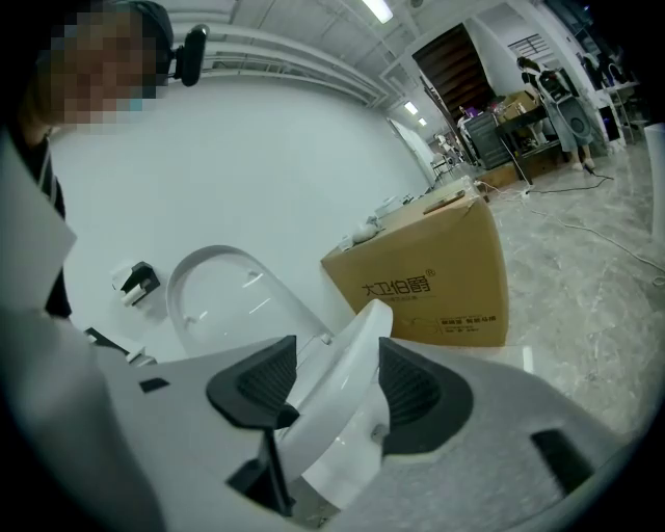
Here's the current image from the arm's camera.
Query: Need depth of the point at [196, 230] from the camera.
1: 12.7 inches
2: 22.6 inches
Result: 2
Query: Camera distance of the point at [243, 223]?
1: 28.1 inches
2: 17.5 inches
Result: 1
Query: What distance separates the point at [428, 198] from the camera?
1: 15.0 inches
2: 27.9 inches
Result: 2
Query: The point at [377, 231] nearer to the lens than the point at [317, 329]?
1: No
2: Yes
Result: 1
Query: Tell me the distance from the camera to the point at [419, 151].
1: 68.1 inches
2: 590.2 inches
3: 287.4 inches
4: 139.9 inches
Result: 4
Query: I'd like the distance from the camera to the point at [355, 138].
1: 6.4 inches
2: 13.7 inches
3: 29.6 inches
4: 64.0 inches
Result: 4
